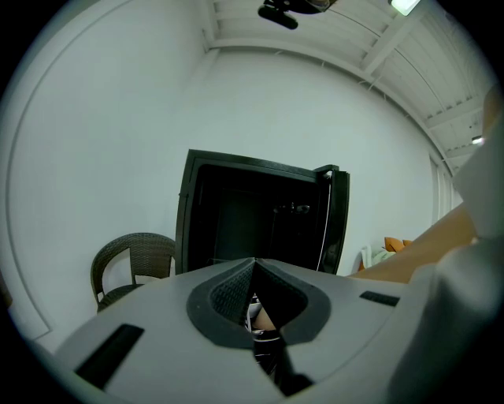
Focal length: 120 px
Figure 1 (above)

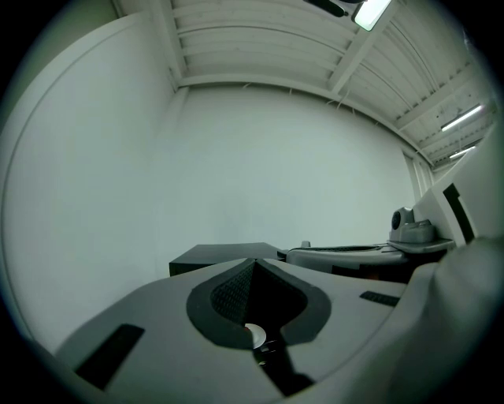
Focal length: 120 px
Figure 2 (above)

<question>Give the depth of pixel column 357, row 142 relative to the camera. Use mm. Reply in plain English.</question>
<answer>Measured from the camera, pixel column 357, row 142 is 1160 mm away.</answer>
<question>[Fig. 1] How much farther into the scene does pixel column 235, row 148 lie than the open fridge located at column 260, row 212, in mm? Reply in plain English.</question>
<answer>Depth-wise, pixel column 235, row 148 exceeds the open fridge located at column 260, row 212 by 193 mm.</answer>
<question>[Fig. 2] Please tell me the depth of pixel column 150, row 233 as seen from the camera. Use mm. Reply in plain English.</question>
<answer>The distance between the lens and pixel column 150, row 233 is 714 mm.</answer>
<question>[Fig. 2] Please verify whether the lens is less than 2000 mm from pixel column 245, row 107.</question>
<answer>yes</answer>
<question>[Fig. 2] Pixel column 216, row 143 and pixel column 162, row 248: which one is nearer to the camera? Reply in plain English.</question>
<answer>Of pixel column 216, row 143 and pixel column 162, row 248, the shallower in depth is pixel column 162, row 248.</answer>
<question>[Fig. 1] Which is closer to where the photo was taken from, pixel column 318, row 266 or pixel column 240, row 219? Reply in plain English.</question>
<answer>Between pixel column 318, row 266 and pixel column 240, row 219, the one more in the foreground is pixel column 318, row 266.</answer>
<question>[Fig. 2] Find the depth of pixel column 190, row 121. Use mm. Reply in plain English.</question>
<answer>The camera is separated from pixel column 190, row 121 by 936 mm.</answer>
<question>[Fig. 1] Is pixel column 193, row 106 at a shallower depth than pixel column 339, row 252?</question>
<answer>no</answer>
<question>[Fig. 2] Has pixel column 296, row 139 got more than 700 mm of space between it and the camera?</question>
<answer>yes</answer>
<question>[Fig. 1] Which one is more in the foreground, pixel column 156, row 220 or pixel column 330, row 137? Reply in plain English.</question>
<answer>Weighing pixel column 156, row 220 against pixel column 330, row 137 for camera distance, the nearer is pixel column 156, row 220.</answer>
